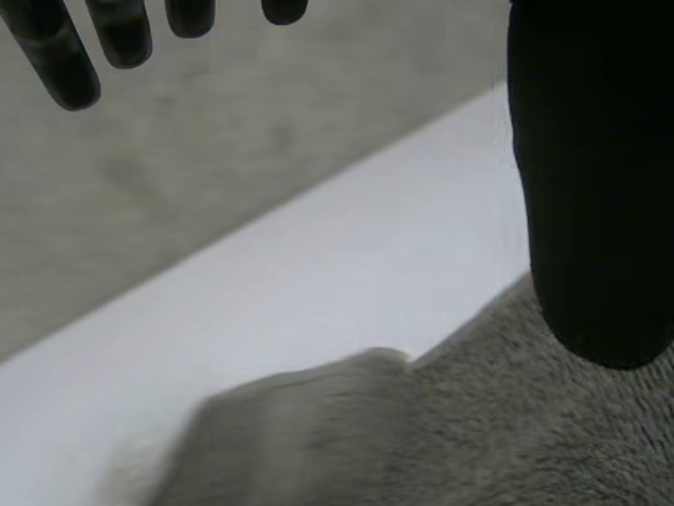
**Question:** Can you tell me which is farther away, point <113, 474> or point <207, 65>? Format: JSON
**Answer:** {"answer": "point <207, 65>"}

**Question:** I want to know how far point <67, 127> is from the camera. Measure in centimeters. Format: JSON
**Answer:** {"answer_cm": 50.4}

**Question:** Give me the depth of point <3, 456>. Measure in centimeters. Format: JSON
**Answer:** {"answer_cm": 36.4}

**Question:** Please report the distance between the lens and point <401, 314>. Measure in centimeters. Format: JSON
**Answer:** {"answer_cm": 37.9}

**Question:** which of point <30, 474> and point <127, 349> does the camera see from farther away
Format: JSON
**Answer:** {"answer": "point <127, 349>"}

